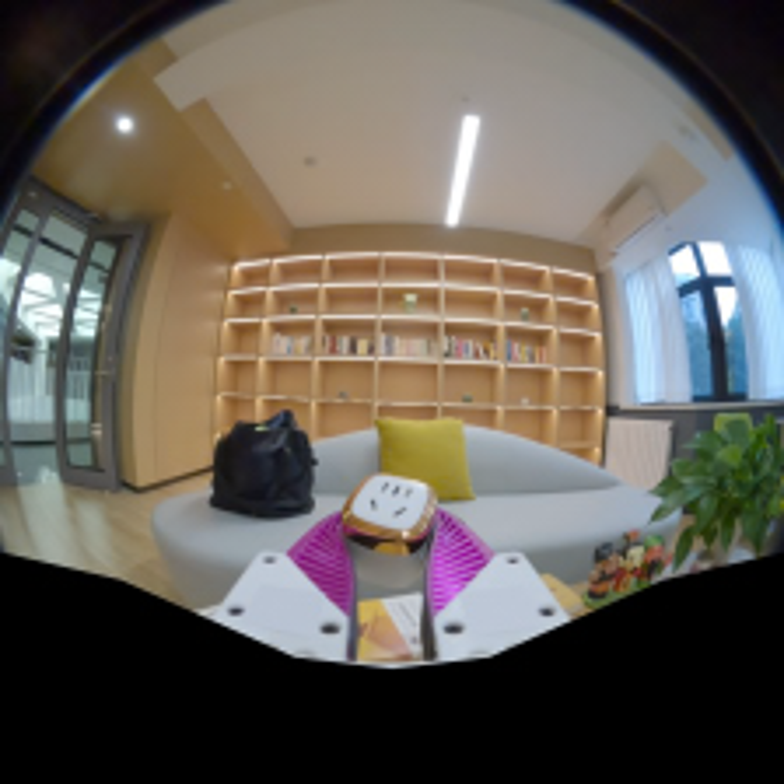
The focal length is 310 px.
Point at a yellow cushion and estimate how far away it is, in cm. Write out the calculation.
Position in the image: (425, 449)
Endpoints: (383, 460), (467, 460)
Apparent size = 467 - 383 = 84 px
Real size ≈ 36.2 cm
Distance from the camera = focal length · real size / apparent size = 310 · 36.2 / 84 = 133.6 cm
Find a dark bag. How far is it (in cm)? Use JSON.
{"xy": [260, 470], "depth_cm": 86.7}
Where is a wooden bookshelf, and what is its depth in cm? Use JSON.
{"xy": [337, 341], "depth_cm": 286.4}
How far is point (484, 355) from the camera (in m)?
2.794
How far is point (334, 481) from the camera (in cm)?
126.7
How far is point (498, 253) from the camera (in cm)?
260.1
